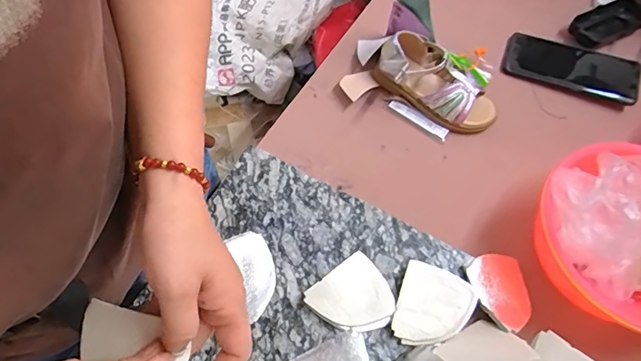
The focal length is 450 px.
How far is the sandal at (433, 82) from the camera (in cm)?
56.3
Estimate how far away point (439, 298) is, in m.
0.445
